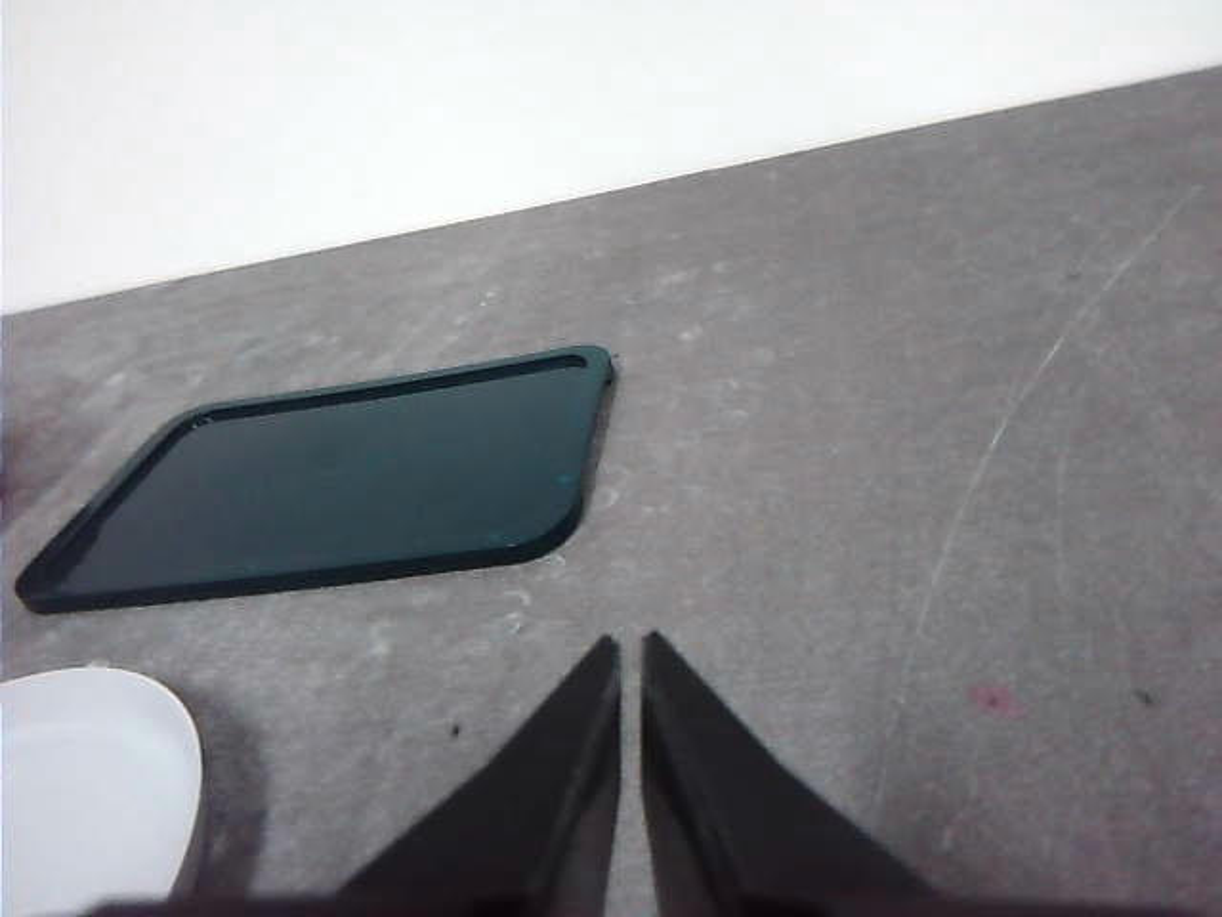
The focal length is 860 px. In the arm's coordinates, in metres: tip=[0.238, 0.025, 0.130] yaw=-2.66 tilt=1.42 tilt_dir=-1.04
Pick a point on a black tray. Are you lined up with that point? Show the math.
Black tray: pixel (327, 476)
Going straight down, the gripper lands: below the image
Offset right in the image ≈ -0.176 m
Offset up in the image ≈ 0.261 m
Image right, in the arm's axes = (cos(yaw), sin(yaw)) = (cos(-2.66), sin(-2.66)) = (-0.886, -0.463)
Image up, in the arm's axes = (-sin(yaw), cos(yaw)) = (0.463, -0.886)
Move = offset right × image right + offset up × image up = -0.176 × (-0.886, -0.463) + 0.261 × (0.463, -0.886) = (0.277, -0.150) m
Target = tip + move = (0.238, 0.025) + (0.277, -0.150) = (0.515, -0.125) m
Length of the move = √(0.277² + (-0.150)²) = 0.315 m
Lined up (within 0.02 m)? 0.315 ≥ 0.02, so no
